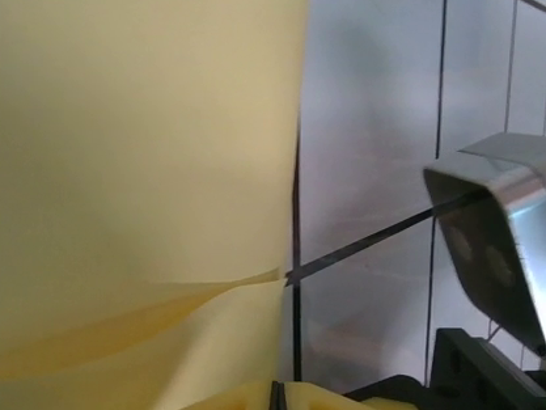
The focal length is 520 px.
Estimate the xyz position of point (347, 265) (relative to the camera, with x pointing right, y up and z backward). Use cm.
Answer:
(2.4, -2.0, -16.8)

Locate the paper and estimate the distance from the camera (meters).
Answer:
(77, 135), 0.089 meters

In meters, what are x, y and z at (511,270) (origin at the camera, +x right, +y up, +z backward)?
(0.049, -0.014, -0.106)

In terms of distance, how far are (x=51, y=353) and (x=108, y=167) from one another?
0.034m

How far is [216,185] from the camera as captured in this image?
0.382 ft

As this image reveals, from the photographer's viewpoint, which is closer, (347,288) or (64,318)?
(64,318)

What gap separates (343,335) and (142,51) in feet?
0.374

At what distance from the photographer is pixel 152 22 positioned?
0.098m

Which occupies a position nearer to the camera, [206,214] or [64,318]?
[64,318]

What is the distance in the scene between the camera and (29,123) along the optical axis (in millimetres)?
82

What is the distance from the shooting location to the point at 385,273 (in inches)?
7.52

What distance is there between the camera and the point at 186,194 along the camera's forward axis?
110mm

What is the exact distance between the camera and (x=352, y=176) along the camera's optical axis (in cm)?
16.3

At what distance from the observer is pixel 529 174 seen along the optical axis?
0.326 ft

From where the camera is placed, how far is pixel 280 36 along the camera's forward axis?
0.128 m

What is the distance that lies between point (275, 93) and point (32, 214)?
0.067m

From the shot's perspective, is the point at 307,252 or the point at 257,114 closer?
the point at 257,114
